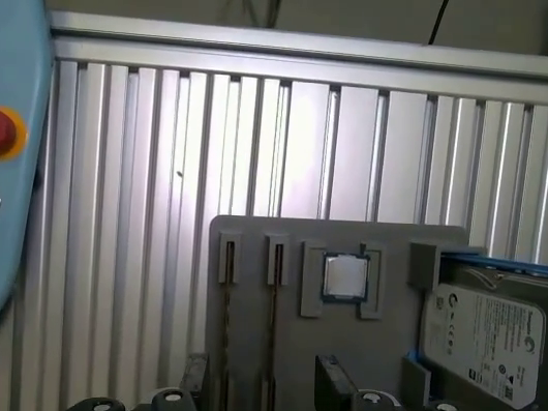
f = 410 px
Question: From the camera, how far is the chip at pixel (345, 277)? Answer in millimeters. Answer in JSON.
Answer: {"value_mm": 312}

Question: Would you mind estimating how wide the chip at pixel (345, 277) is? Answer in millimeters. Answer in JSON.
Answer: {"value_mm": 33}

